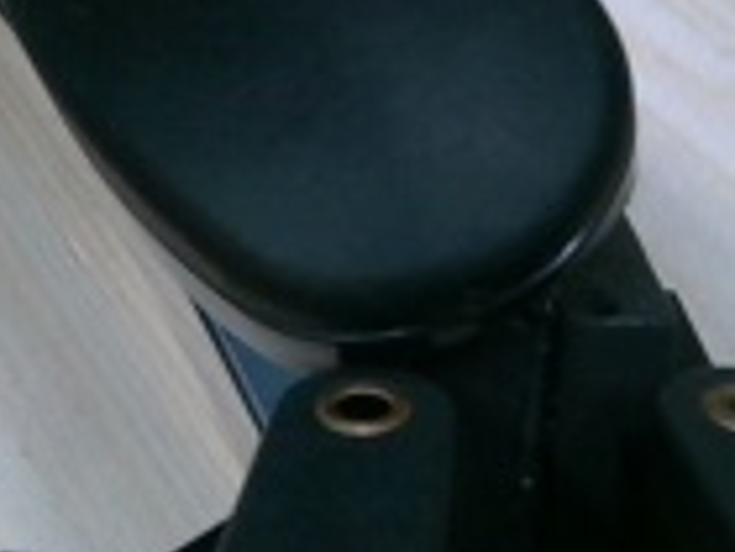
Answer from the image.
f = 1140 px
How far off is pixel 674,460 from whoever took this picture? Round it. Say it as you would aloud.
seven centimetres
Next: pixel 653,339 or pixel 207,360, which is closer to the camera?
pixel 653,339
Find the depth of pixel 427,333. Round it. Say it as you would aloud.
nine centimetres
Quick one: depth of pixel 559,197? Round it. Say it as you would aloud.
nine centimetres
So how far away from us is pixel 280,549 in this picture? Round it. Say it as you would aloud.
six centimetres
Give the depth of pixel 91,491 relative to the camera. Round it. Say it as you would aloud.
twenty-one centimetres
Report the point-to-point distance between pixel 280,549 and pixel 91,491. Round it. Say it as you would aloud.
fifteen centimetres
